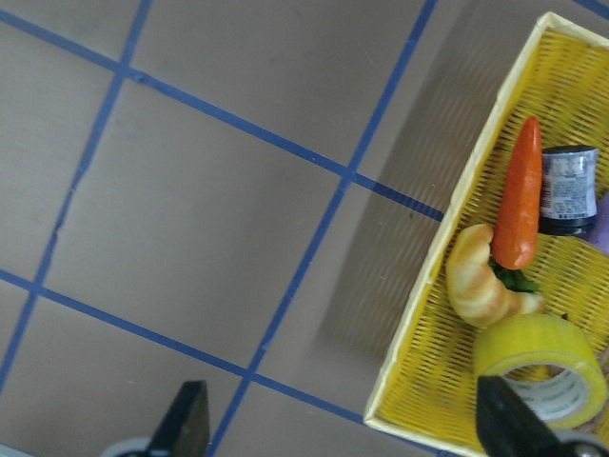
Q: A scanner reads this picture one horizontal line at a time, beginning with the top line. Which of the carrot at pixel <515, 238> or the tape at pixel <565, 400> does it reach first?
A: the carrot
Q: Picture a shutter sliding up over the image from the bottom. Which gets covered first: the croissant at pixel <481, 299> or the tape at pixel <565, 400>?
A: the tape
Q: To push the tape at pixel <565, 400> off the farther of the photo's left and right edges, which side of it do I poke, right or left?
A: right
